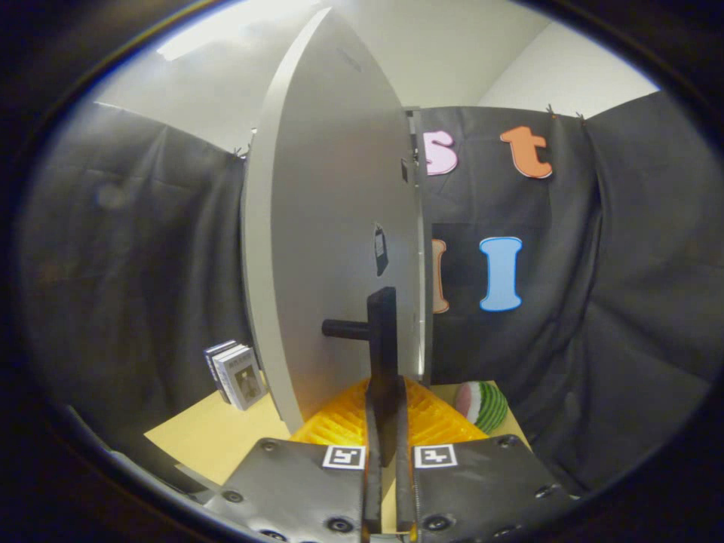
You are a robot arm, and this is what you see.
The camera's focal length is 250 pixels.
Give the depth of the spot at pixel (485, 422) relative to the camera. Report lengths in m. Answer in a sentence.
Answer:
The distance from the camera to the spot at pixel (485, 422) is 0.473 metres.
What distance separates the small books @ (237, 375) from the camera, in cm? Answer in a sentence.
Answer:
The small books @ (237, 375) is at a depth of 68.1 centimetres.
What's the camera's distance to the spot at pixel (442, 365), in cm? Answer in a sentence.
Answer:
From where the picture was taken, the spot at pixel (442, 365) is about 80.7 centimetres away.
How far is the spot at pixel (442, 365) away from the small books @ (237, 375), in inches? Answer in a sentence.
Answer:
The segment joining the spot at pixel (442, 365) and the small books @ (237, 375) has a length of 28.5 inches.
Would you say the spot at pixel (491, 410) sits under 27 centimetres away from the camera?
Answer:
No.
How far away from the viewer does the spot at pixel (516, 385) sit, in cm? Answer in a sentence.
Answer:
The z-distance from the camera to the spot at pixel (516, 385) is 69.9 centimetres.
